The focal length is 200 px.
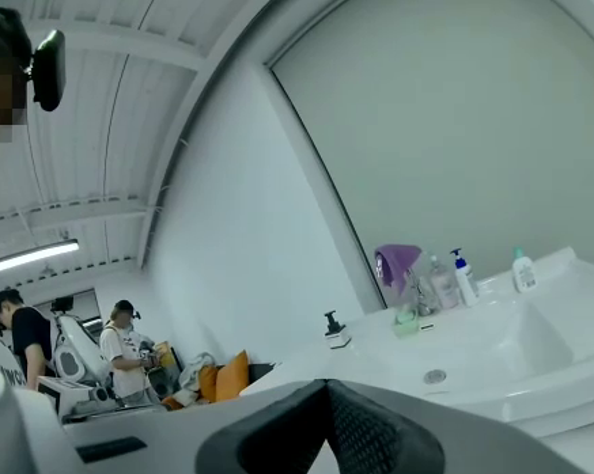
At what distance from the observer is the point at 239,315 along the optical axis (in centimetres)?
143.2

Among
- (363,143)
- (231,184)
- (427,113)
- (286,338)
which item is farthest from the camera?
(231,184)

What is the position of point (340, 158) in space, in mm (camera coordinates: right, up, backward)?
(208, 402, -1017)

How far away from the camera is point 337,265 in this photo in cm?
85.3

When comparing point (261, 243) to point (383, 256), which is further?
point (261, 243)

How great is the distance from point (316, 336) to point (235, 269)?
0.730 m

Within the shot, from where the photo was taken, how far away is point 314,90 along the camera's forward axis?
3.586ft

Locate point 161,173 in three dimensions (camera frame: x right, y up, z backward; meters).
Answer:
(-1.547, 0.768, -2.218)

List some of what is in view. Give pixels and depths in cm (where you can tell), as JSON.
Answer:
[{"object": "plain white wall", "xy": [226, 215], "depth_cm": 141.7}, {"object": "white ceiling", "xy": [103, 11]}, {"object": "large pale grey-green panel", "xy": [513, 107]}]

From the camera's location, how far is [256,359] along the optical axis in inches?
53.81

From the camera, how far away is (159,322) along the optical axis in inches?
131.42

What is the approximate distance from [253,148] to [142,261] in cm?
368.2

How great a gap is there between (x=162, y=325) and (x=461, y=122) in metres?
4.571

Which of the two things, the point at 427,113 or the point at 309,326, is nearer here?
the point at 427,113

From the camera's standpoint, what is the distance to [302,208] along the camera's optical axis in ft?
3.173

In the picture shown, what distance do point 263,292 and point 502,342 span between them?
115.6cm

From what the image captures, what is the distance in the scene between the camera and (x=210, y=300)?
5.757ft

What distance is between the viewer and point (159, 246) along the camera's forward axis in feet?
8.960
